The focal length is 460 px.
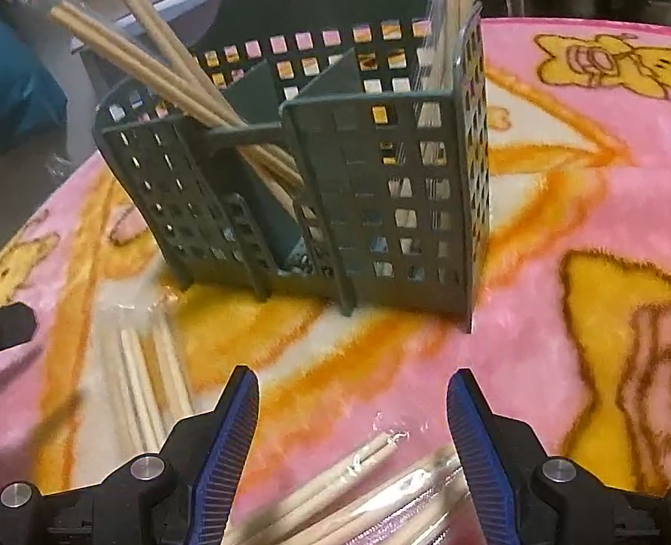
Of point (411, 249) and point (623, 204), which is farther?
point (623, 204)

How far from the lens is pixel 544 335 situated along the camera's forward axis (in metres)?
0.18

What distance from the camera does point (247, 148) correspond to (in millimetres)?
186

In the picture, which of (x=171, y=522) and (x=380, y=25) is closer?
(x=171, y=522)

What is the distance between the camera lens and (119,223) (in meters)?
0.35

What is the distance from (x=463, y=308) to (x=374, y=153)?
8.0 cm

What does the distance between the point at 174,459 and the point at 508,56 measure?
18.26 inches

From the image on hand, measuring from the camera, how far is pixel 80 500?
7.2cm

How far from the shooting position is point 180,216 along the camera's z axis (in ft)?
0.75

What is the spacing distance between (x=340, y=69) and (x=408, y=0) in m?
0.04

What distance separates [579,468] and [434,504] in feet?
0.27

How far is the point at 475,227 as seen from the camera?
18.6cm

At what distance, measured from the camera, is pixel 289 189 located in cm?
20.4

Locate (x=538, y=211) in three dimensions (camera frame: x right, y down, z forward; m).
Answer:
(0.110, -0.033, 0.233)

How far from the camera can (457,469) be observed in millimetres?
150

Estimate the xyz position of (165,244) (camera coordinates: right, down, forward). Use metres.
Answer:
(-0.096, -0.015, 0.249)

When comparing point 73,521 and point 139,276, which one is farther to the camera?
point 139,276
